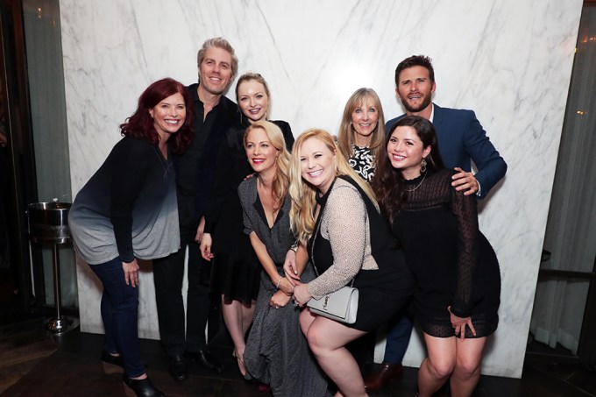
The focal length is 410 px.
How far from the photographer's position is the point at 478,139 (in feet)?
8.28

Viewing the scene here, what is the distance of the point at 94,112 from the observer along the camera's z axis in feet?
10.1

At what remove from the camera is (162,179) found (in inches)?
93.4

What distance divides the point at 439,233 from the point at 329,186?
23.3 inches

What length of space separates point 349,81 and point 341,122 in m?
0.38

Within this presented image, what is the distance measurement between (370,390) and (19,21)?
396 centimetres

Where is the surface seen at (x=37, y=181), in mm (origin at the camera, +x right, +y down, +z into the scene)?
(-2322, -148, 3650)

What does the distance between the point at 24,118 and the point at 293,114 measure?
92.5 inches

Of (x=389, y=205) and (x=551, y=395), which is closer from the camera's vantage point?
(x=389, y=205)

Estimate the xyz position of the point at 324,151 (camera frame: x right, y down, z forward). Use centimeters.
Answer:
(14, -24, 211)

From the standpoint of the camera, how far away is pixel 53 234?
3148mm

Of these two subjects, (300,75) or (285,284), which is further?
(300,75)

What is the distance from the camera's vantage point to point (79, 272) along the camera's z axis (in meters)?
3.33

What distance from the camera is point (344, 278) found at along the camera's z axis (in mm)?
2053

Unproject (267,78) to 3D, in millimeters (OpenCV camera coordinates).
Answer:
(-215, -855, 2920)

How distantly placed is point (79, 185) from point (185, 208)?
1.10 meters

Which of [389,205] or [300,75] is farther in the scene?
[300,75]

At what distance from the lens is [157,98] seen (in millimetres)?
2295

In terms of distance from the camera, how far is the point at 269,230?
242 cm

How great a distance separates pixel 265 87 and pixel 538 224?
6.82 feet

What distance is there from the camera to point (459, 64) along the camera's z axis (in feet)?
9.00
